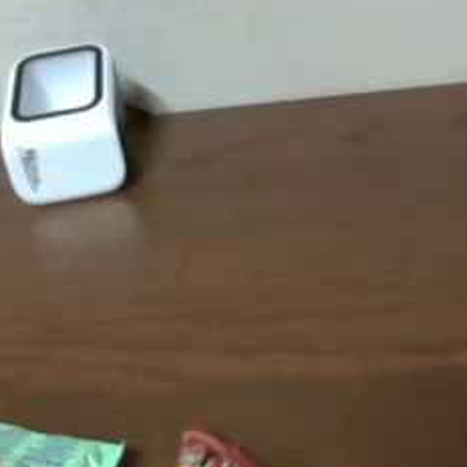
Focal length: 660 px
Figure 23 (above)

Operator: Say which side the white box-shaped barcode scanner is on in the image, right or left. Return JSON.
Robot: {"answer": "left"}
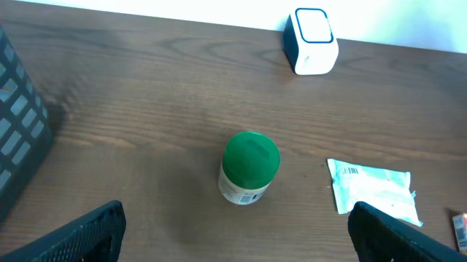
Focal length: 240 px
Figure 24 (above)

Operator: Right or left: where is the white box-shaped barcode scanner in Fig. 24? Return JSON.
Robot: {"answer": "right"}
